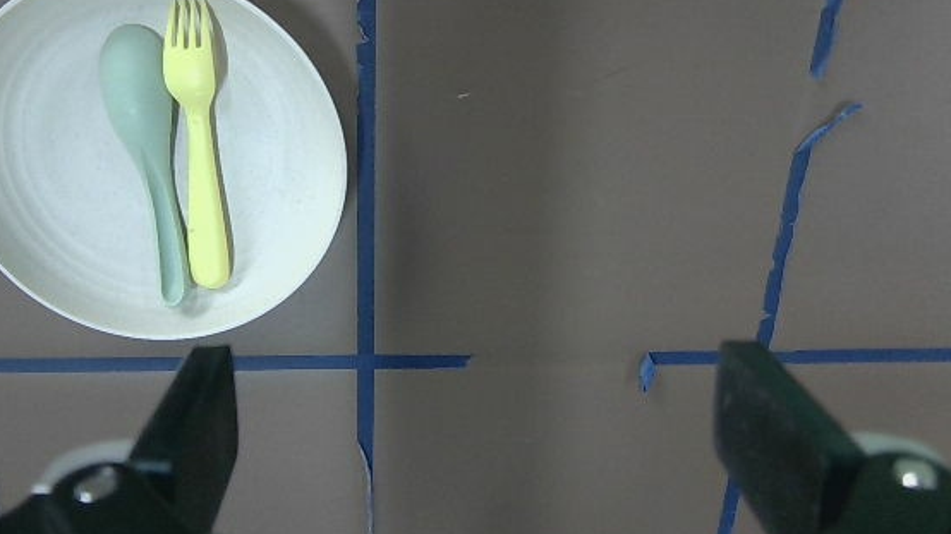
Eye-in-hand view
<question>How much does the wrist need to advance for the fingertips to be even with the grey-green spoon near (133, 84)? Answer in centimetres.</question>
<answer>25.1 cm.</answer>
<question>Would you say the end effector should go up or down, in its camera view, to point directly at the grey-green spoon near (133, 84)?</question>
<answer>Up.</answer>
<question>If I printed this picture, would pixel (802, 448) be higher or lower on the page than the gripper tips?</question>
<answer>Lower.</answer>
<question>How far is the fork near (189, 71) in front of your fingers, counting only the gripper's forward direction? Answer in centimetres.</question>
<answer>24.7 cm.</answer>
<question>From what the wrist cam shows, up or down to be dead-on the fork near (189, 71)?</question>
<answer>Up.</answer>
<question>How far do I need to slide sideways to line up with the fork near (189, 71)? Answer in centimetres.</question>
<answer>12.9 cm to the left.</answer>
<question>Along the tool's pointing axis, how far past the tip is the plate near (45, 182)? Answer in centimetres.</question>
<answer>26.4 cm.</answer>
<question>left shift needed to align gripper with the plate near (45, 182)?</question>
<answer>Yes.</answer>
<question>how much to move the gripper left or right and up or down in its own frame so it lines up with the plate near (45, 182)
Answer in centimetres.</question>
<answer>21.5 cm to the left and 2.5 cm down.</answer>
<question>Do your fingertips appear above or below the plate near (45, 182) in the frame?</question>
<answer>Below.</answer>
